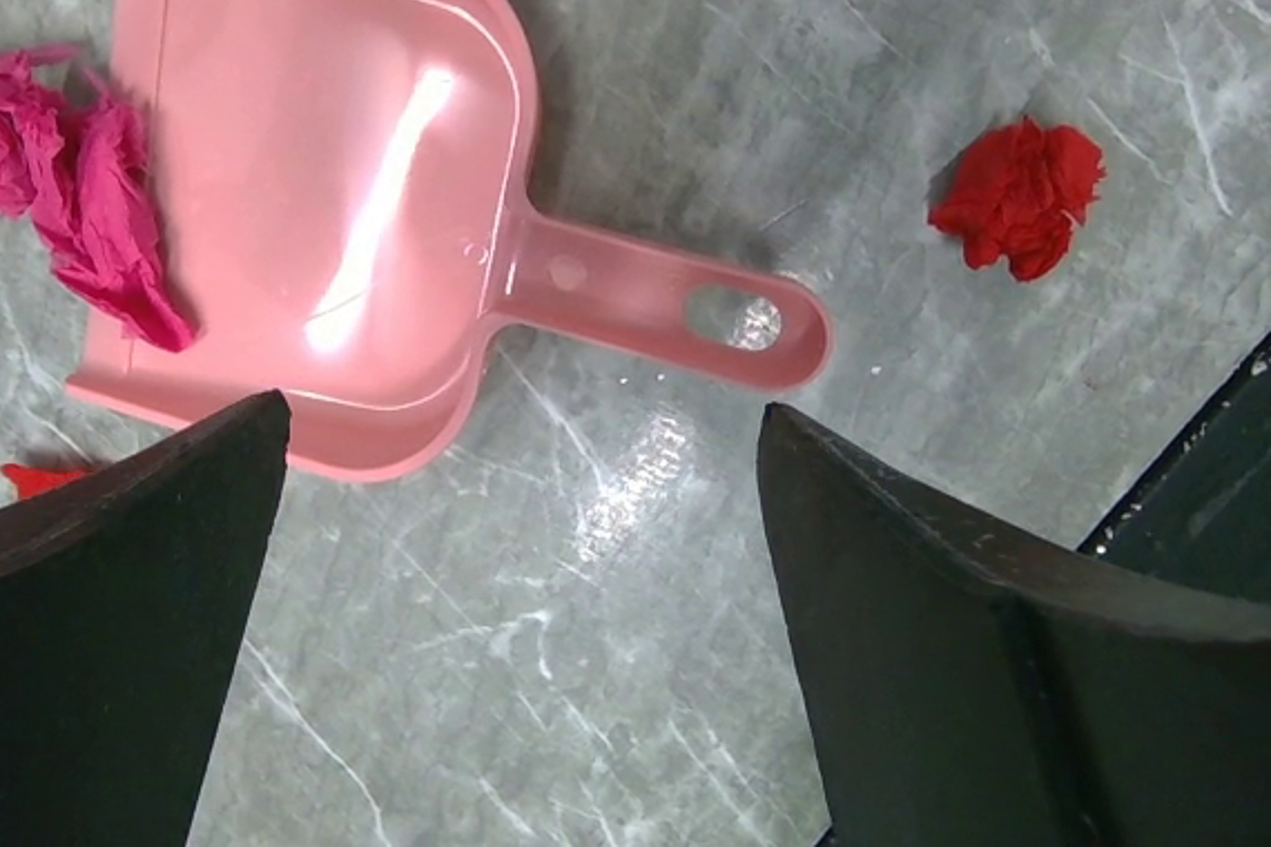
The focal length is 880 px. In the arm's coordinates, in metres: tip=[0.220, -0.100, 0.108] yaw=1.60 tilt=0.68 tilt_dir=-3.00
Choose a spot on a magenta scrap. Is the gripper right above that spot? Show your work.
Magenta scrap: pixel (43, 179)
Spot straight below the gripper: (556, 339)
Gap right in the image ≈ -0.137 m
Gap up in the image ≈ 0.036 m
Image right, in the arm's axes = (cos(yaw), sin(yaw)) = (cos(1.60), sin(1.60)) = (-0.029, 1.000)
Image up, in the arm's axes = (-sin(yaw), cos(yaw)) = (-1.000, -0.029)
Move = gap right × image right + gap up × image up = -0.137 × (-0.029, 1.000) + 0.036 × (-1.000, -0.029) = (-0.032, -0.138) m
Goal = tip + move = (0.220, -0.100) + (-0.032, -0.138) = (0.188, -0.238) m
Length of the move = √((-0.032)² + (-0.138)²) = 0.142 m
Lined up (within 0.02 m)? 0.142 ≥ 0.02, so no
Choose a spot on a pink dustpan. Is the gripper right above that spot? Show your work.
Pink dustpan: pixel (313, 179)
Spot straight below the gripper: (556, 339)
Gap right in the image ≈ -0.073 m
Gap up in the image ≈ 0.035 m
Image right, in the arm's axes = (cos(yaw), sin(yaw)) = (cos(1.60), sin(1.60)) = (-0.029, 1.000)
Image up, in the arm's axes = (-sin(yaw), cos(yaw)) = (-1.000, -0.029)
Move = gap right × image right + gap up × image up = -0.073 × (-0.029, 1.000) + 0.035 × (-1.000, -0.029) = (-0.033, -0.074) m
Goal = tip + move = (0.220, -0.100) + (-0.033, -0.074) = (0.187, -0.174) m
Length of the move = √((-0.033)² + (-0.074)²) = 0.081 m
Lined up (within 0.02 m)? 0.081 ≥ 0.02, so no
